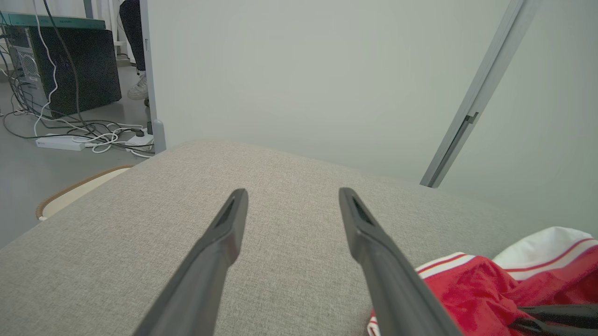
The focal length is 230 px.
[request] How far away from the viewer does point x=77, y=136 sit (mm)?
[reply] ~1048 mm
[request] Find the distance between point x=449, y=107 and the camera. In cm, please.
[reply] ~63.2 cm
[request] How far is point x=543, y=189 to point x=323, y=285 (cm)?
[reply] ~85.2 cm
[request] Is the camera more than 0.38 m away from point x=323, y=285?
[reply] no
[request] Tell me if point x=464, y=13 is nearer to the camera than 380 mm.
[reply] no
